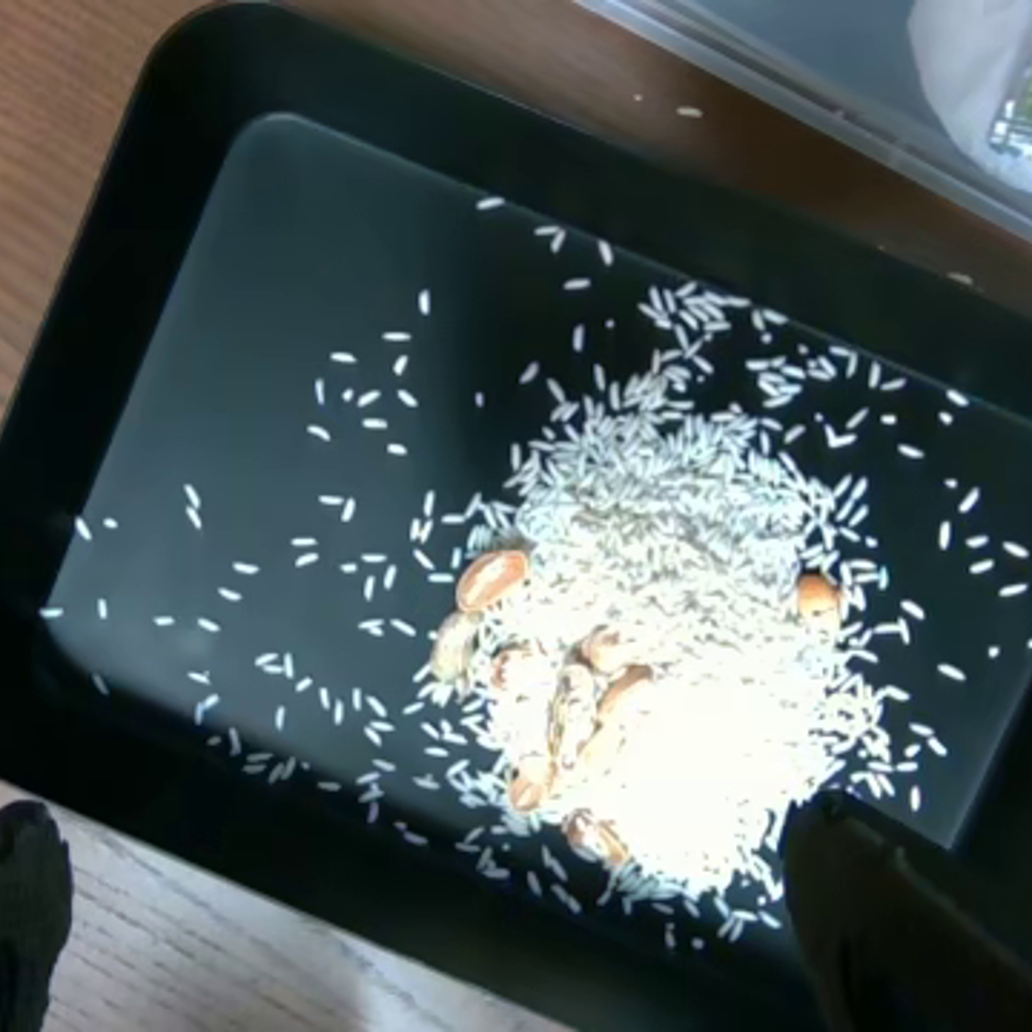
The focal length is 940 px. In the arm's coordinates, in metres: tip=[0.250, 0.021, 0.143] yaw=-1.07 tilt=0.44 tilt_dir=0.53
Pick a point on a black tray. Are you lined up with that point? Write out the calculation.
Black tray: pixel (96, 431)
Where the gripper would land: (421, 635)
Error right in the image ~ -0.087 m
Error up in the image ~ 0.053 m
Image right, in the arm's axes = (cos(yaw), sin(yaw)) = (cos(-1.07), sin(-1.07)) = (0.480, -0.877)
Image up, in the arm's axes = (-sin(yaw), cos(yaw)) = (0.877, 0.480)
Move = error right * image right + error up * image up = -0.087 * (0.480, -0.877) + 0.053 * (0.877, 0.480) = (0.005, 0.102) m
New position = tip + move = (0.250, 0.021) + (0.005, 0.102) = (0.255, 0.123) m
Distance to move = sqrt(0.005**2 + 0.102**2) = 0.102 m
Lined up (within 0.02 m)? 0.102 >= 0.02, so no
